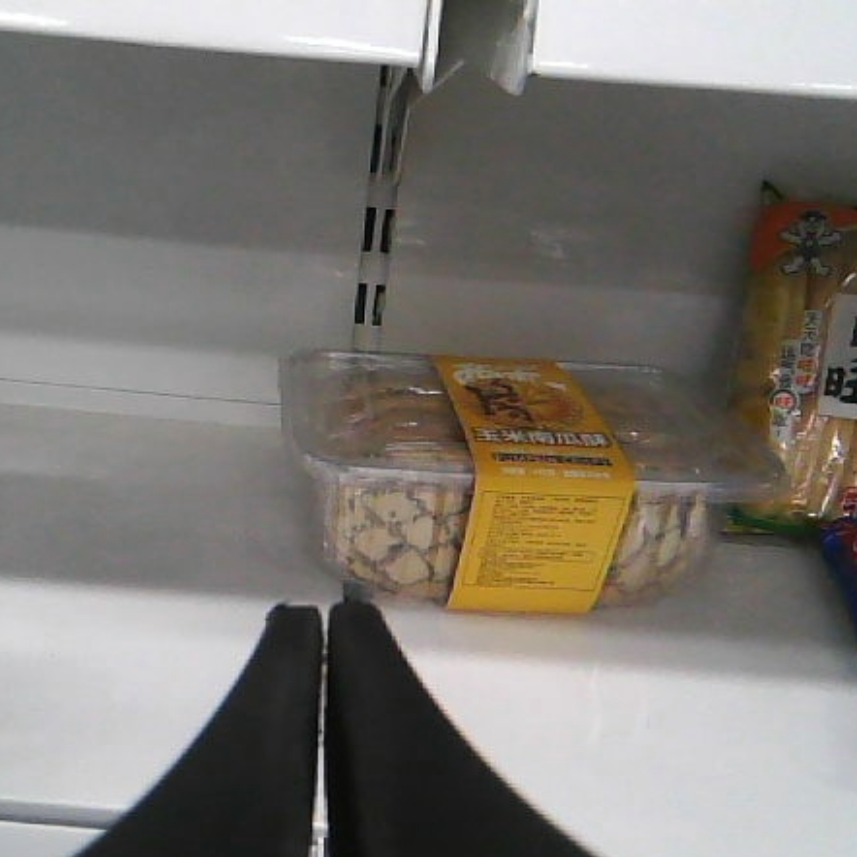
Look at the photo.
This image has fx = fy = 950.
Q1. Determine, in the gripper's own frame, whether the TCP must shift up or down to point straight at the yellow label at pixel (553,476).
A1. Move down.

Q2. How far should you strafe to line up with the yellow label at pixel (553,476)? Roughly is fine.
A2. It's 0.11m right.

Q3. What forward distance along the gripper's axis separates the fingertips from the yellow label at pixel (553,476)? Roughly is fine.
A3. 0.28m in the pointing direction.

